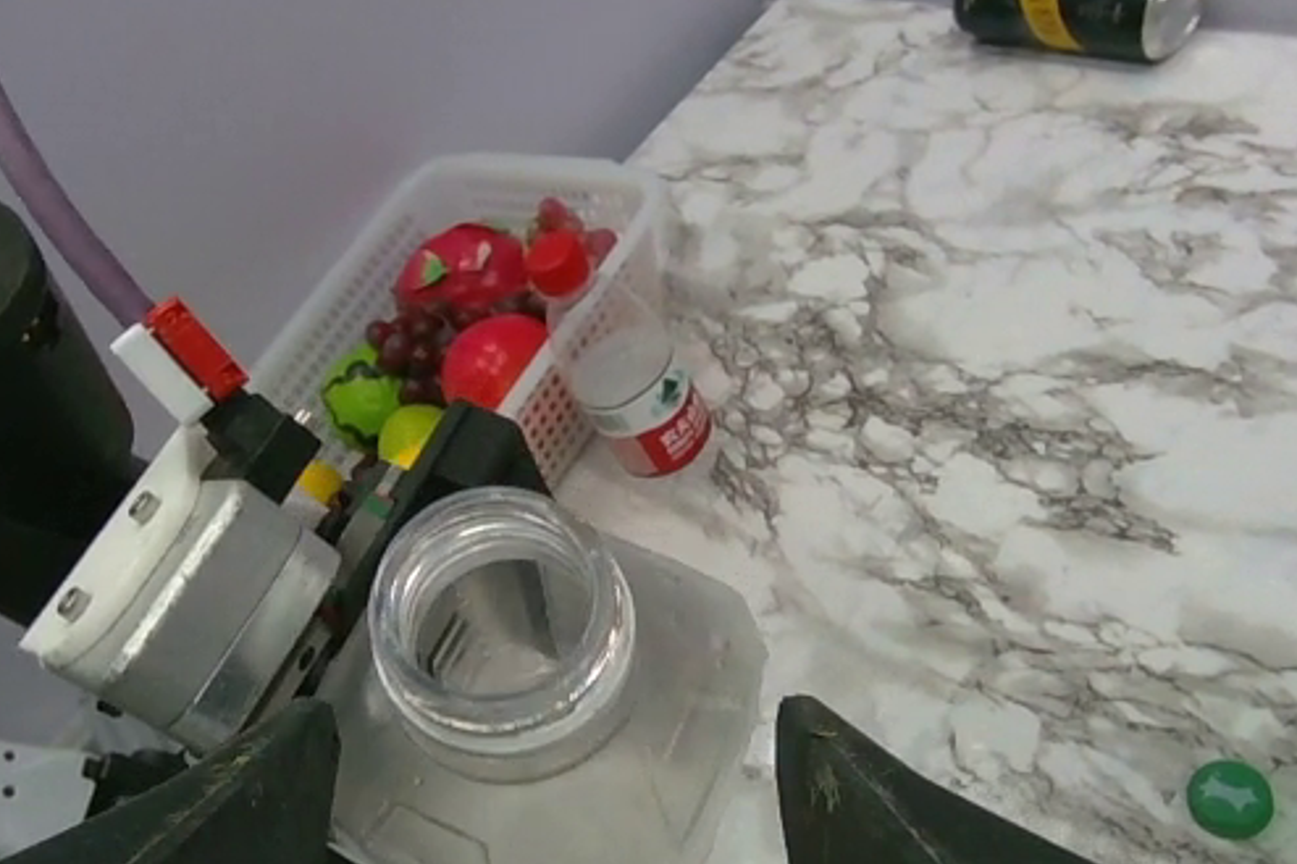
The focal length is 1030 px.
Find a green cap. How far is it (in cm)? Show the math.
Position in the image: (1232, 804)
Endpoints: (1230, 760), (1230, 839)
Size in the image = 839 − 760 = 79 px
Physical size ≈ 3.1 cm
Distance = focal length × physical size / size in the image = 1030 × 3.1 / 79 = 40.4 cm
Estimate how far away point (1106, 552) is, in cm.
49.0
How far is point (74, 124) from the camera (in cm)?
64.1
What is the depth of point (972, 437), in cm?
55.9
